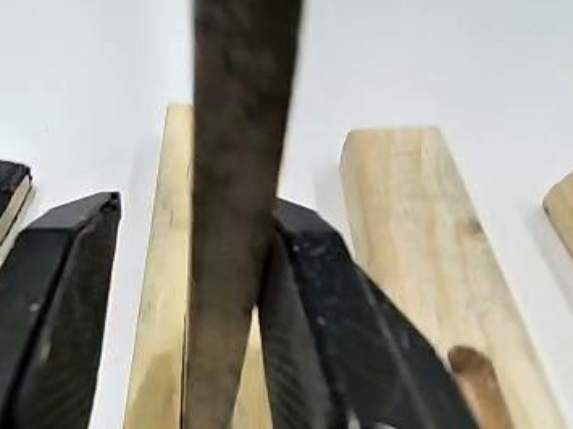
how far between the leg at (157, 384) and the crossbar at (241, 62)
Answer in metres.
I'd say 0.088m.
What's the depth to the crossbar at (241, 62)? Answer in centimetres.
Its depth is about 5.0cm.
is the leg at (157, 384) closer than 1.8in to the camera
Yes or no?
no
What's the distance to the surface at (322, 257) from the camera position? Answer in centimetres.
Its depth is about 7.4cm.
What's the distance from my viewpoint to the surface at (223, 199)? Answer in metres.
Approximately 0.061m.
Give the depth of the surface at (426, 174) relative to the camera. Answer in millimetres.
Depth: 182mm.
